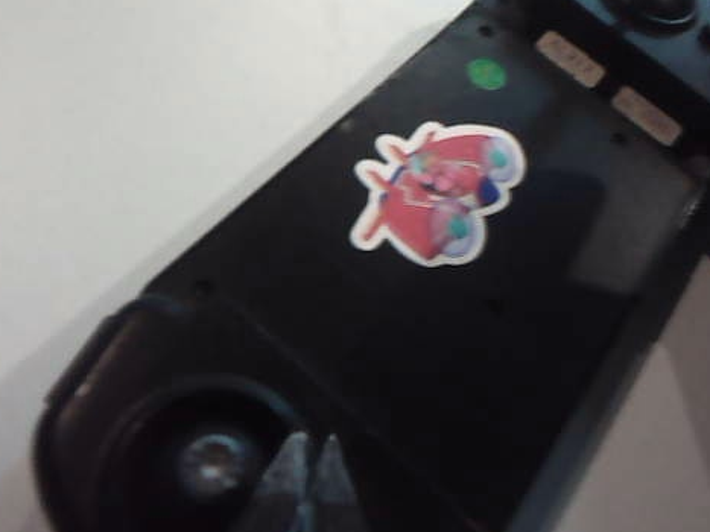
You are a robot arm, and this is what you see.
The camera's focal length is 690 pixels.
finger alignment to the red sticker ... Right: 2.3 centimeters and up: 0.5 centimeters.
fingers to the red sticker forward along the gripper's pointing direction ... 7.7 centimeters.
